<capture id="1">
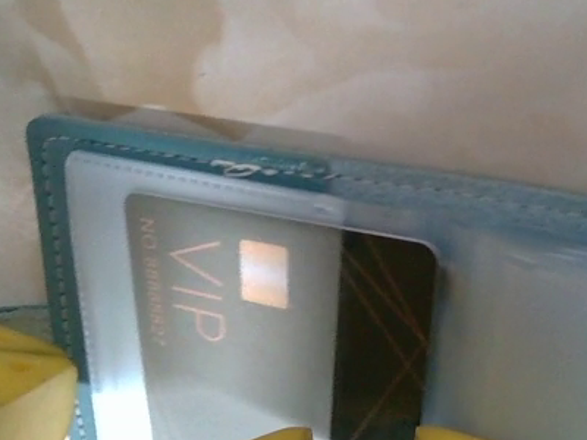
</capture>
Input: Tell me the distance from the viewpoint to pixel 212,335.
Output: 10.2 cm.
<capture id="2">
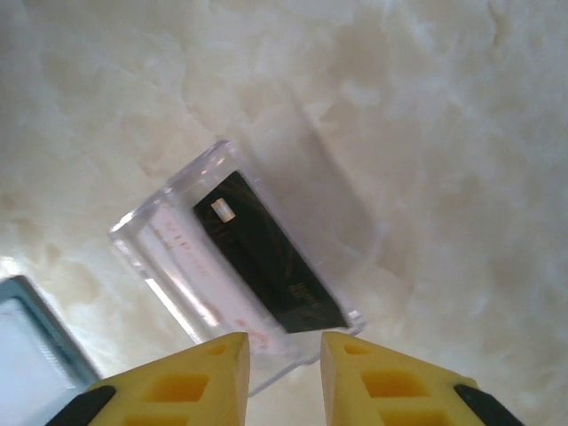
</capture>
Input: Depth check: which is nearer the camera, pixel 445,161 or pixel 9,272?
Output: Pixel 9,272.
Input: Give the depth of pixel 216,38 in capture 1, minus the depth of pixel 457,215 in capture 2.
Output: -13.6 cm.
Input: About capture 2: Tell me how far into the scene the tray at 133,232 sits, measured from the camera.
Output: 19.9 cm.
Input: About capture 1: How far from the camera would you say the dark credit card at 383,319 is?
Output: 8.7 cm.
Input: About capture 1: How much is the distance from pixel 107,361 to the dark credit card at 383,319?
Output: 5.9 cm.
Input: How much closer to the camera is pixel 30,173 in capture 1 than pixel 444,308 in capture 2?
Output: 11.1 cm.
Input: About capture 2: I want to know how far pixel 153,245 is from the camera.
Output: 20.0 cm.
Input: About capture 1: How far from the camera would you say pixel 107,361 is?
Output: 11.6 cm.
